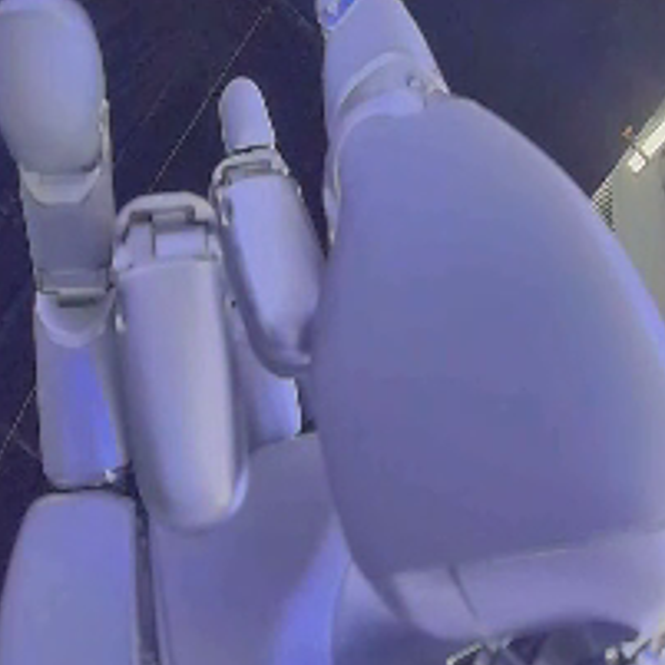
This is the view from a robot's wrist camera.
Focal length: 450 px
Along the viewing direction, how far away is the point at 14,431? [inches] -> 24.2 in
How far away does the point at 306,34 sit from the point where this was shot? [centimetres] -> 84.3 cm
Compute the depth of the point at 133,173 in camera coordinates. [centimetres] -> 71.2 cm
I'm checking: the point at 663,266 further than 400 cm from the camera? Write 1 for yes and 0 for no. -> 0
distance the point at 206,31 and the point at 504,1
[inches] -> 26.9 in
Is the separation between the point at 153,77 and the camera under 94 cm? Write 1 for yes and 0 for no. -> 1
